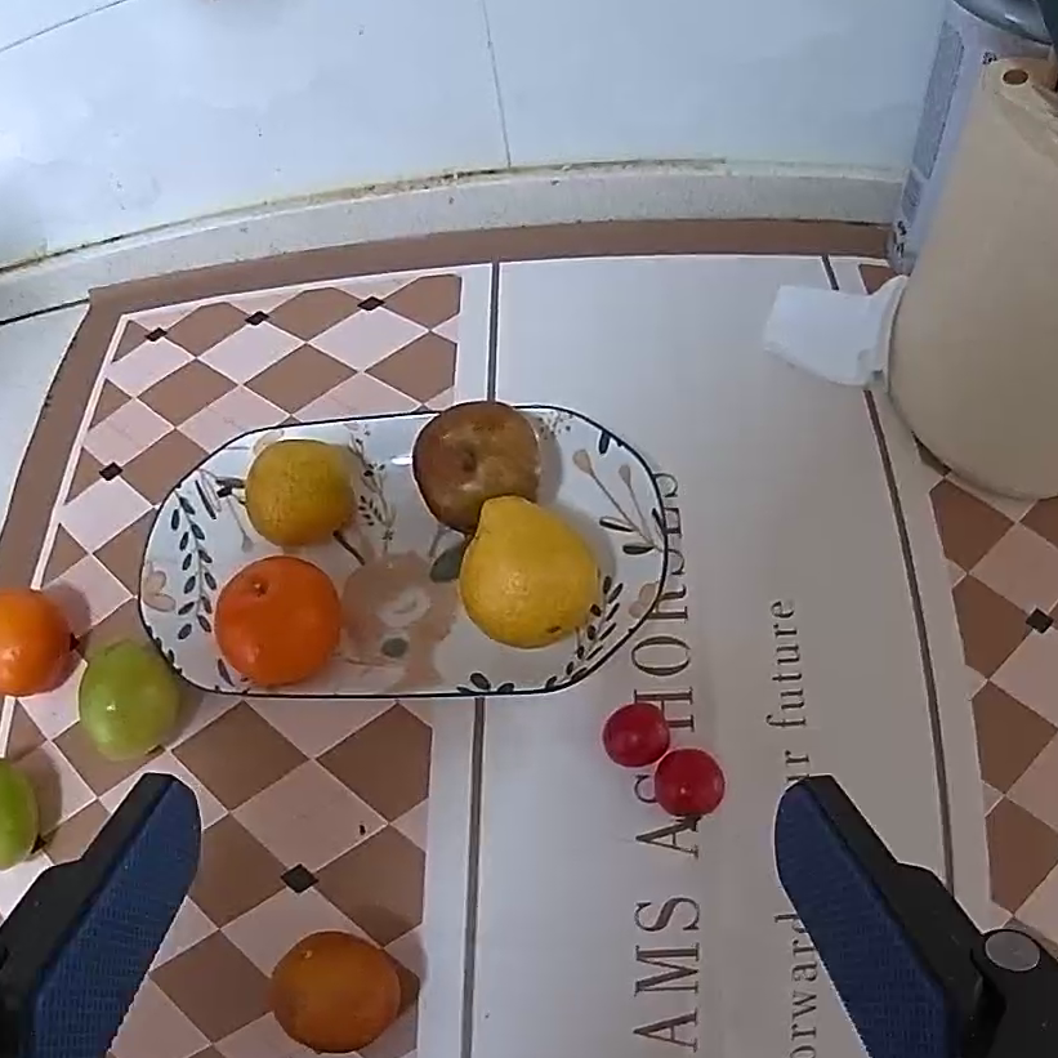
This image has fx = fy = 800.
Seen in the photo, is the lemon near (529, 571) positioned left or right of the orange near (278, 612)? Right.
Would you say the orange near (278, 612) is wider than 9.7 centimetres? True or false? False.
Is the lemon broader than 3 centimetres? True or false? True.
